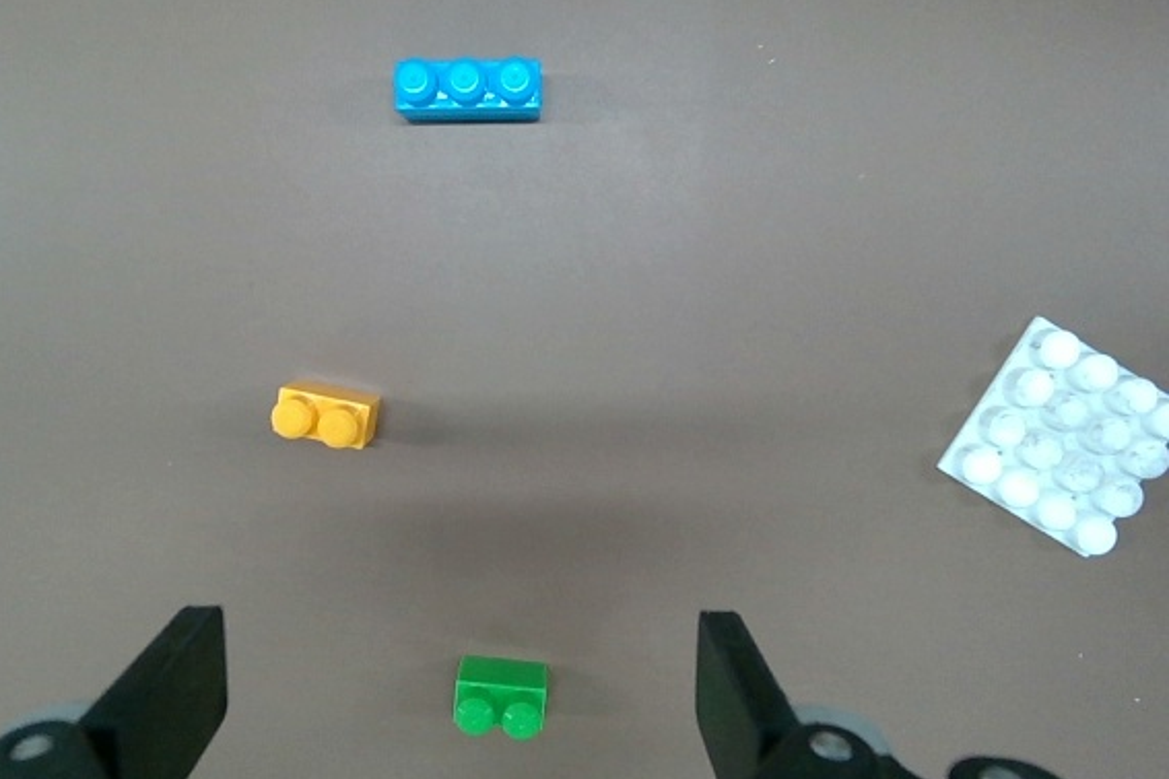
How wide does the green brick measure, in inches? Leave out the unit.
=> 2.4
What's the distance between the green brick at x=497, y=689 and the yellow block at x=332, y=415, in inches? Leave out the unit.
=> 8.7
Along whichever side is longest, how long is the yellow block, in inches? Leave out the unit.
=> 2.6
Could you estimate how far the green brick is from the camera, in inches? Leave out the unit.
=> 21.6
